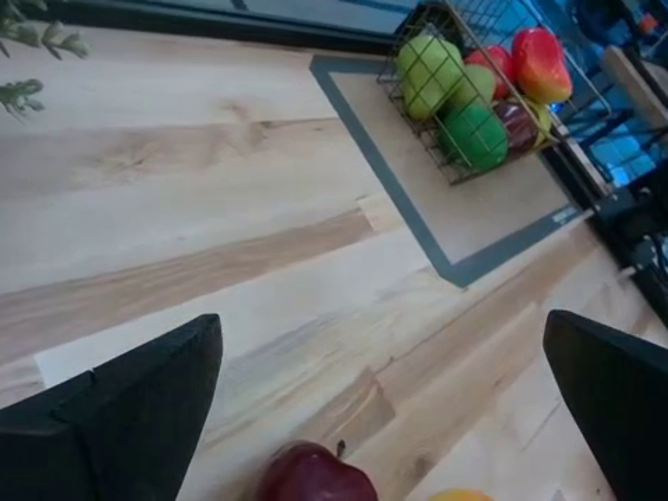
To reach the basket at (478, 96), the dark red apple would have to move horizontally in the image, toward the right.
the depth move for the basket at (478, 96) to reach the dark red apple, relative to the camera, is closer
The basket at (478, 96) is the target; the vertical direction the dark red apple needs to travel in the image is up.
